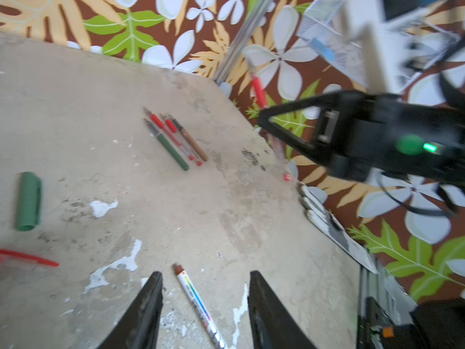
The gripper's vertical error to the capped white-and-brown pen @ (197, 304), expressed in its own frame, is 14 centimeters down.
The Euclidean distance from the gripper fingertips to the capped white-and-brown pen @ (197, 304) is 15 centimeters.
